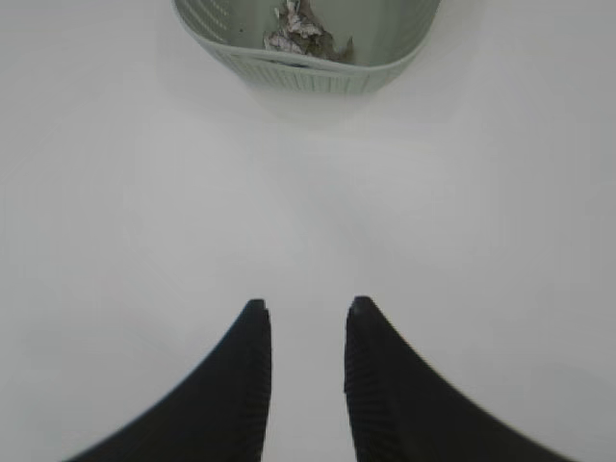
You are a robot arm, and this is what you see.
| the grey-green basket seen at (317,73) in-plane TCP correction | Right by 1.0 centimeters; up by 3.4 centimeters. |
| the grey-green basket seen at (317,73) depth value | 27.0 centimeters. |
